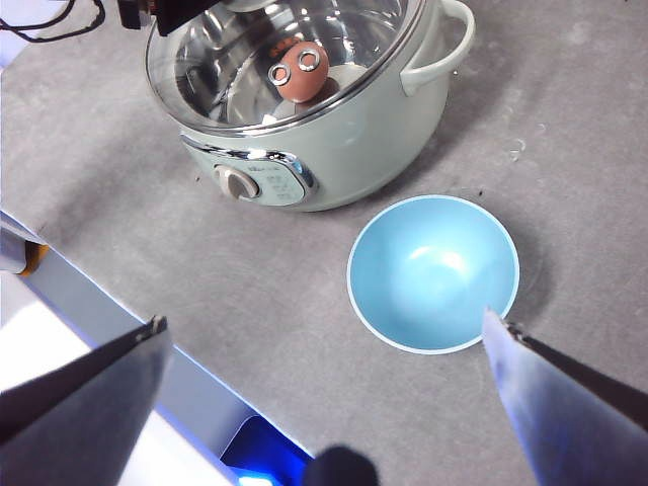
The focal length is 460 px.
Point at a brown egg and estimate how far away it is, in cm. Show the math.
Position in the image: (304, 73)
Opposite edges: (280, 94), (324, 50)
Apparent span = sqrt((324 - 280)^2 + (94 - 50)^2) = 62 px
Actual span ≈ 5.5 cm
Distance from the camera = focal length * actual span / apparent span = 460 * 5.5 / 62 = 40.8 cm
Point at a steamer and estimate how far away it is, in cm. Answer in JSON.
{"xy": [334, 142], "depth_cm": 33.2}
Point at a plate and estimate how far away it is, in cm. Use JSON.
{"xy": [433, 273], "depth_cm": 37.4}
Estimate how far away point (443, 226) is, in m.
0.362
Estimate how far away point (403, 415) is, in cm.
34.5
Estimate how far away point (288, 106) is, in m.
0.465
